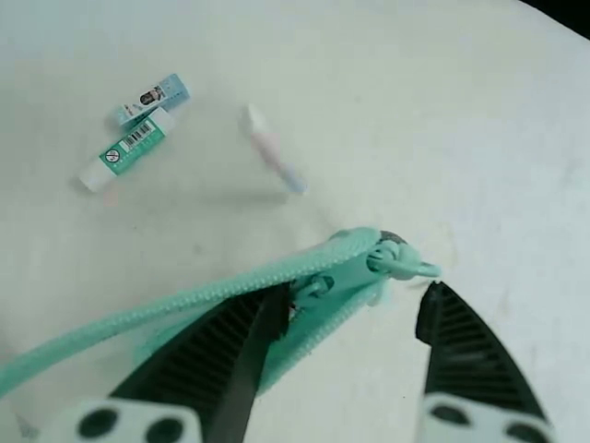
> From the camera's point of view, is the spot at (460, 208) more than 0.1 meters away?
Yes
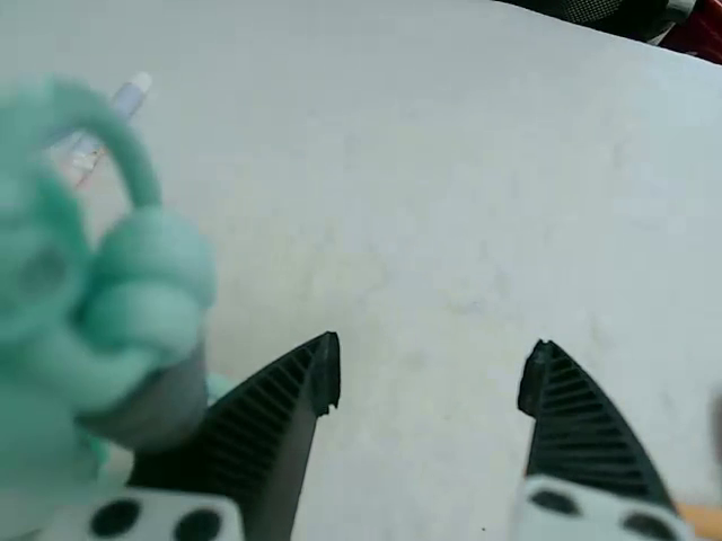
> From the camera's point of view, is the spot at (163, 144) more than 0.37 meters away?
No
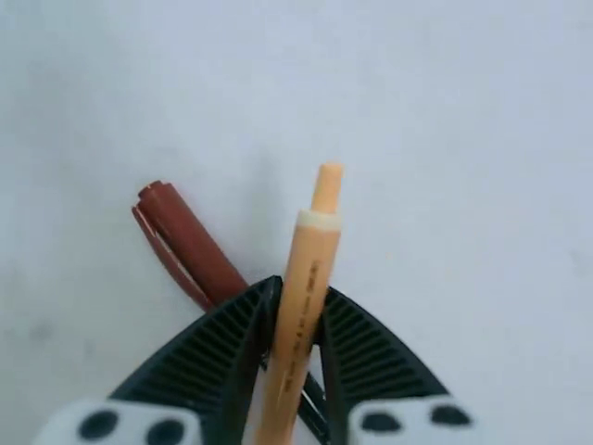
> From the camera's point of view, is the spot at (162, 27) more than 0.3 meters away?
No
